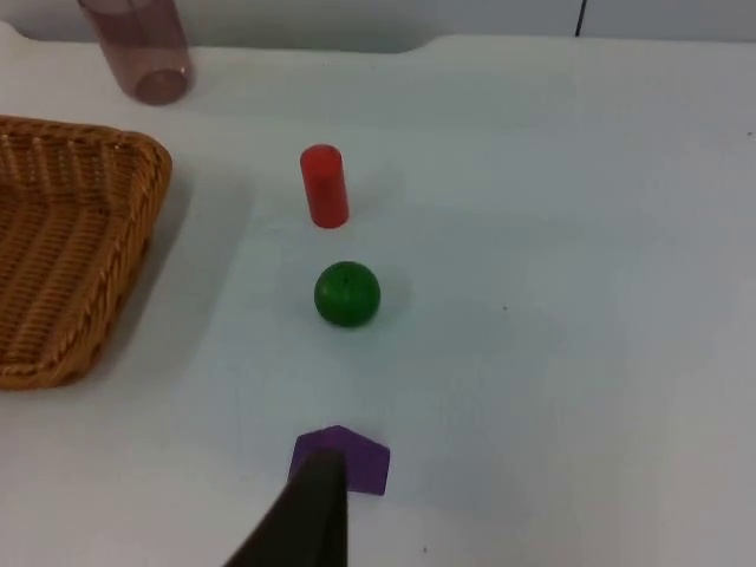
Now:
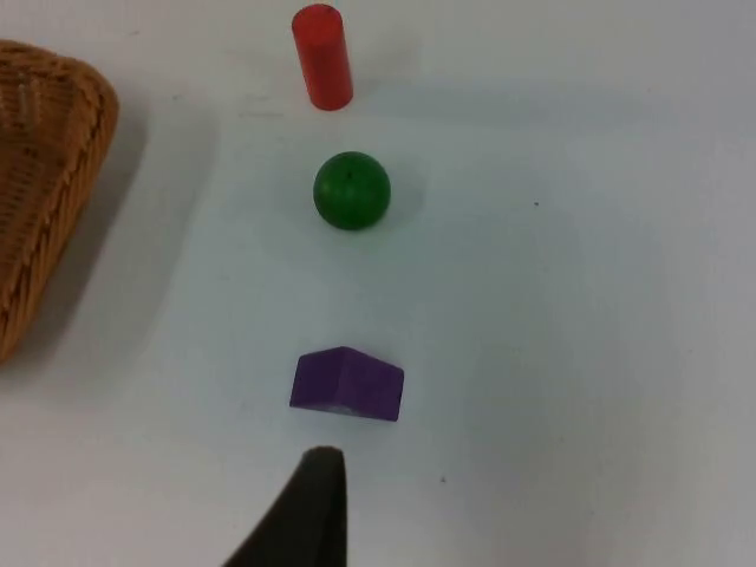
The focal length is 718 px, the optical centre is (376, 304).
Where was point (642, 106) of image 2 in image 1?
[592, 230]
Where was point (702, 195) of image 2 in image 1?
[645, 303]
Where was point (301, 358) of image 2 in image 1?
[299, 437]
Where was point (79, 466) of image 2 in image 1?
[98, 533]
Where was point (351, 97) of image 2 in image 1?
[347, 218]
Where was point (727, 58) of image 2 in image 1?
[663, 191]
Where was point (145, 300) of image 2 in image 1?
[164, 386]
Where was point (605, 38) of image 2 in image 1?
[561, 174]
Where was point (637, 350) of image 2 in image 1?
[593, 433]
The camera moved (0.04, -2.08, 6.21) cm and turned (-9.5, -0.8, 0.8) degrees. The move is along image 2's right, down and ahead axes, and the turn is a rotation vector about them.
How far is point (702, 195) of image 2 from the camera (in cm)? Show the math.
Match in image 1: (645, 303)
Lens distortion: small
Corrected for the turn = (645, 303) rotated by (9.5, 0.8, -0.8) degrees = (660, 179)
Disparity in x = 660 - 702 = -42 px
Pixels from centre = 660 - 376 = 284 px
Depth = (focal length × move right - pixels from centre × move ahead) / disparity = (718 × 0.04 - 284 × 6.21) / (-42) = (28.72 - 1763.64) / (-42) = -1734.92 / (-42) = 41.3 cm
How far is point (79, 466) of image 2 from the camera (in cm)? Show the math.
Match in image 1: (98, 533)
Lens distortion: small
Corrected for the turn = (98, 533) rotated by (9.5, 0.8, -0.8) degrees = (122, 410)
Disparity in y = 410 - 466 = -56 px
Pixels from centre = 410 - 304 = 106 px
Depth = (focal length × move down - pixels from centre × move ahead) / disparity = (718 × (-2.08) - 106 × 6.21) / (-56) = (-1493.44 - 658.26) / (-56) = -2151.7 / (-56) = 38.4 cm
